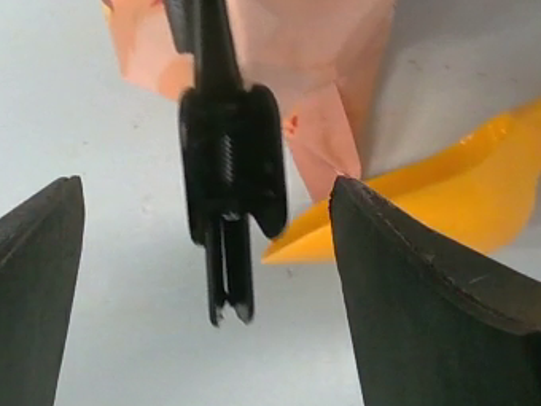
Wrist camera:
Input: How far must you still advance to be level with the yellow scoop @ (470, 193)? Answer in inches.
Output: The gripper's remaining advance to be level with the yellow scoop @ (470, 193) is 1.8in.
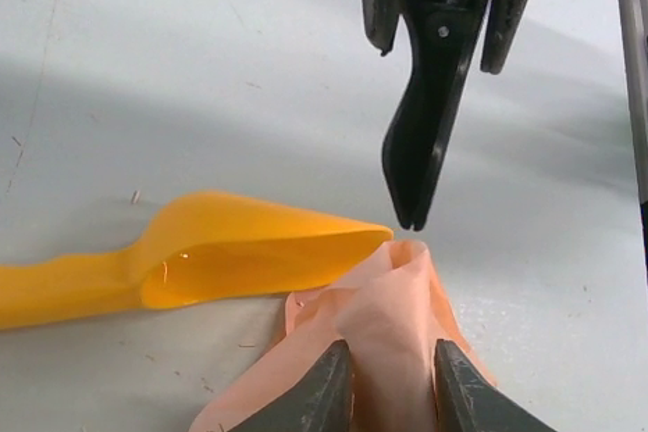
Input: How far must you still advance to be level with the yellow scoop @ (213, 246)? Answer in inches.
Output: The gripper's remaining advance to be level with the yellow scoop @ (213, 246) is 3.1in.
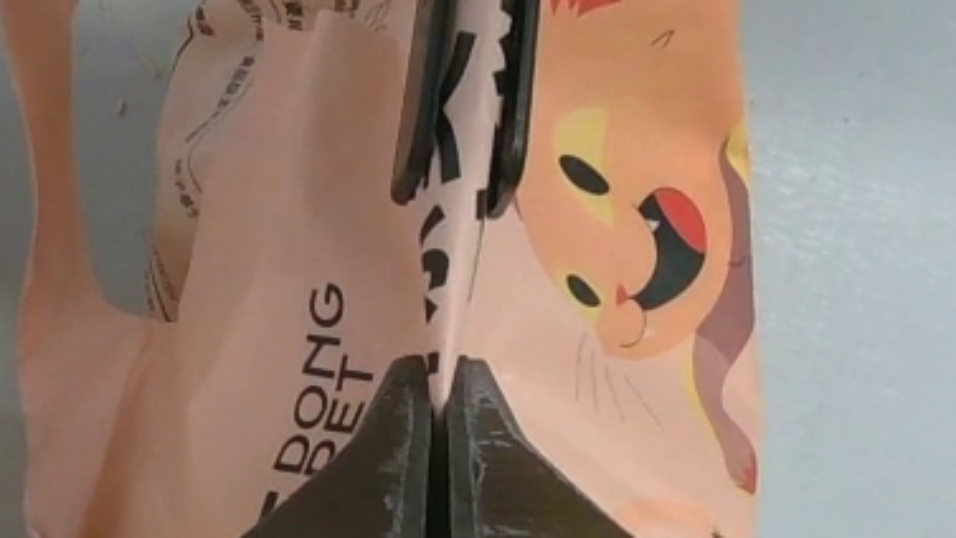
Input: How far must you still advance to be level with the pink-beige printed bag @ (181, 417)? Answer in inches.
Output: The gripper's remaining advance to be level with the pink-beige printed bag @ (181, 417) is 0.3in.
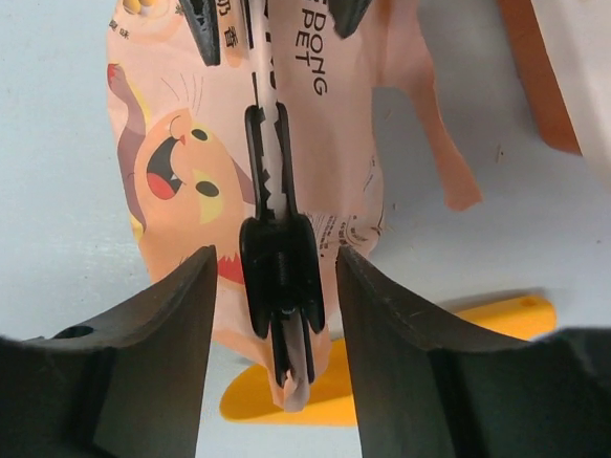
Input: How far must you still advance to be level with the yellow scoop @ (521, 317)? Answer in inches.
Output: The gripper's remaining advance to be level with the yellow scoop @ (521, 317) is 1.3in.
